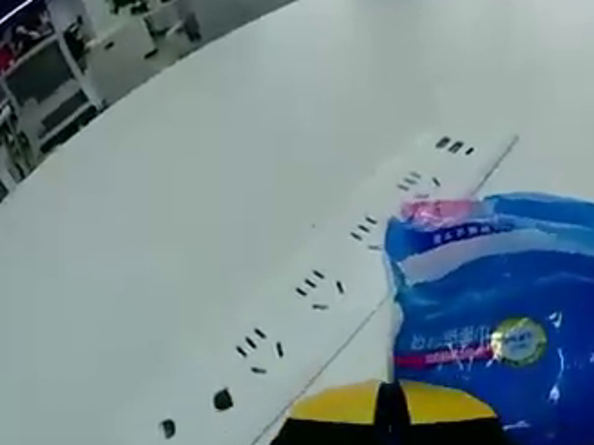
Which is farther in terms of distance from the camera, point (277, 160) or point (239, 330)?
point (277, 160)

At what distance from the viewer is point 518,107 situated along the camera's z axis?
237mm

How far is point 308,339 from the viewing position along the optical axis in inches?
6.72

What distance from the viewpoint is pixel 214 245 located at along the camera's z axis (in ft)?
0.789

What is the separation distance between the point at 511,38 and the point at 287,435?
0.412 meters

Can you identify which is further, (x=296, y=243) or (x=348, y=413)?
(x=296, y=243)

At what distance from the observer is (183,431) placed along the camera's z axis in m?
0.158

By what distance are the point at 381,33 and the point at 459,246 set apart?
402 mm

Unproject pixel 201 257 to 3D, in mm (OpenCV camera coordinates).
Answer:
(-61, 22, 237)

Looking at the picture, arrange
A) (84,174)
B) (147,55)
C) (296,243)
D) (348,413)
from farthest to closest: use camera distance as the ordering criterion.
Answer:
(147,55)
(84,174)
(296,243)
(348,413)

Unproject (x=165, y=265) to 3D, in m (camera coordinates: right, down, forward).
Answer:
(-0.089, 0.028, 0.244)

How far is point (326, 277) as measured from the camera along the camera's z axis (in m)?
0.192

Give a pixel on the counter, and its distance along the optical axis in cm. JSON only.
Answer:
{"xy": [154, 216], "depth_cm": 29.0}

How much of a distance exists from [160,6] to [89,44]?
2.196ft

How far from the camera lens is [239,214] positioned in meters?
0.252

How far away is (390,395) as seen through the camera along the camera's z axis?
102mm

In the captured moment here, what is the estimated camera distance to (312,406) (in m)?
0.092

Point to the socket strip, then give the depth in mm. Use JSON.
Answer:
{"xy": [335, 288], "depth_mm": 185}

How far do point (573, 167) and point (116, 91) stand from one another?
2646mm
